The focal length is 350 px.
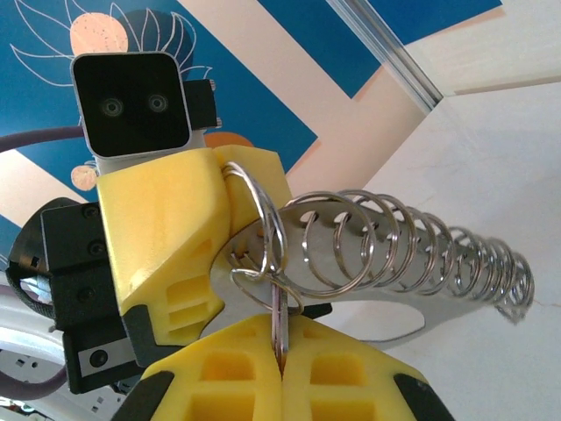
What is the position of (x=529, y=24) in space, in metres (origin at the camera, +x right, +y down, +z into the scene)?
(0.338, -0.250, 0.461)

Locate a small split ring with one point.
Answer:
(263,282)

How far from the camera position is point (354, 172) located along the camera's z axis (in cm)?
78.3

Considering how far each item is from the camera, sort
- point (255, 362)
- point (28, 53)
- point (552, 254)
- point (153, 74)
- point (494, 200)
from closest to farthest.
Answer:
point (255, 362) → point (153, 74) → point (552, 254) → point (494, 200) → point (28, 53)

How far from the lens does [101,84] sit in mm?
138

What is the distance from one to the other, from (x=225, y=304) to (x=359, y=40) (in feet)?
2.501

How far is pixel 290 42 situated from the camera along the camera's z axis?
697mm

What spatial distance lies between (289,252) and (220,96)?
673 millimetres

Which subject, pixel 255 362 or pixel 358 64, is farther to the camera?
pixel 358 64

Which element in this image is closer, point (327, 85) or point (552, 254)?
point (552, 254)

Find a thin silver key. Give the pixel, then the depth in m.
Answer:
(280, 307), 0.079 m

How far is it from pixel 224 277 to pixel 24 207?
774 mm

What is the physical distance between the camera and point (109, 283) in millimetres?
127

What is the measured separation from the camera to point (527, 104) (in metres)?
0.494

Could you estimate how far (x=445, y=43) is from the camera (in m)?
0.608

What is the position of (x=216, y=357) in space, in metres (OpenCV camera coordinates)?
(-0.013, 0.030, 0.071)

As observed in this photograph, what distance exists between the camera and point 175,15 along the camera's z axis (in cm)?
64.9

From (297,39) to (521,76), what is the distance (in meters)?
0.404

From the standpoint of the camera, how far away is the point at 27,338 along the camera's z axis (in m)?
0.259
